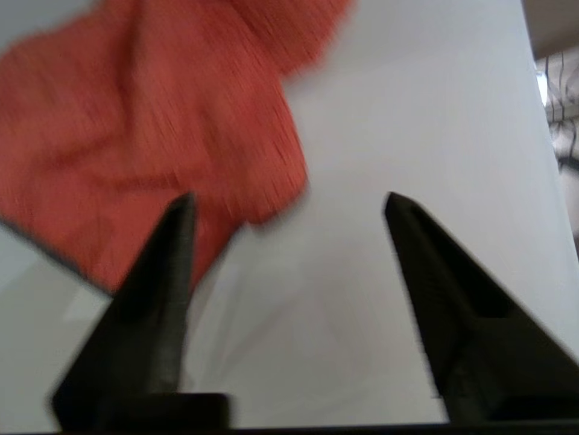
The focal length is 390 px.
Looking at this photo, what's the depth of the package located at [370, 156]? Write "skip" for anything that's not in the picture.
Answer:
skip
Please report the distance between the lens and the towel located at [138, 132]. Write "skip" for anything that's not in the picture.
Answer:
14.7 cm
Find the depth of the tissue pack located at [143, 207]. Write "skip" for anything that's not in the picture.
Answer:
skip
